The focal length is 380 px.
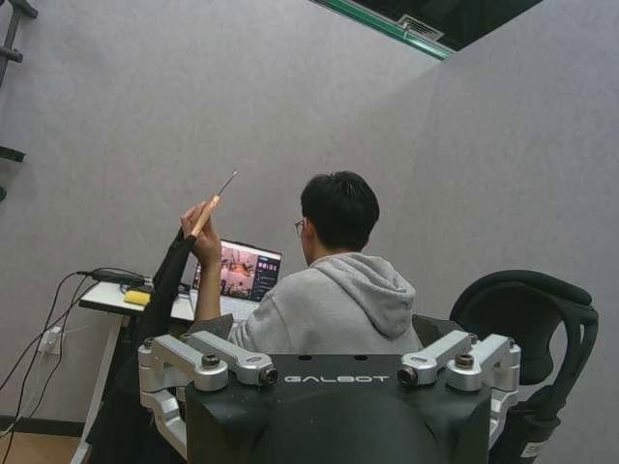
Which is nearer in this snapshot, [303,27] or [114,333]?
[114,333]

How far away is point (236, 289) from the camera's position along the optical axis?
156.3 centimetres

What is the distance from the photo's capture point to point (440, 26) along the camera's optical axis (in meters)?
4.046

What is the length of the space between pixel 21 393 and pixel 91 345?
325mm

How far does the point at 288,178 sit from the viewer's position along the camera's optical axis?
1809mm

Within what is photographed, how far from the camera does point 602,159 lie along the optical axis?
104.3 cm

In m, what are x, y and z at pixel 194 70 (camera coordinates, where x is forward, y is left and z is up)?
(1.659, 0.488, 0.727)

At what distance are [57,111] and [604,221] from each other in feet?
6.347

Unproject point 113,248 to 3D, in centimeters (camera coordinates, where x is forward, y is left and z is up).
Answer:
(162.3, 82.7, -6.0)

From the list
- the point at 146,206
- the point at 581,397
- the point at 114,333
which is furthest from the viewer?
the point at 146,206

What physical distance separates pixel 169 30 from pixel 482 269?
1600 mm

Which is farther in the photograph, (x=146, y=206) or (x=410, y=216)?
(x=410, y=216)

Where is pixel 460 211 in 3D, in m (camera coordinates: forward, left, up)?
(1.535, -0.629, 0.096)

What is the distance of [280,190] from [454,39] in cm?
348.5

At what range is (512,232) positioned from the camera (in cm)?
127.0

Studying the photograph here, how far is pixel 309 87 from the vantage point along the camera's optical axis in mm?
1804

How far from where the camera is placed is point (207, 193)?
1.702 meters

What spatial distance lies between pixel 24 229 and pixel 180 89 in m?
0.865

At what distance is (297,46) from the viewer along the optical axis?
1773mm

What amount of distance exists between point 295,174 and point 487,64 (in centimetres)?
96.2

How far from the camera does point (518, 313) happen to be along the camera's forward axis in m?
0.513

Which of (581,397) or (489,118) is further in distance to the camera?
(489,118)

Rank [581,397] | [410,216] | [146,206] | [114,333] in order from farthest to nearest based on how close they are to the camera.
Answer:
[410,216] → [146,206] → [114,333] → [581,397]
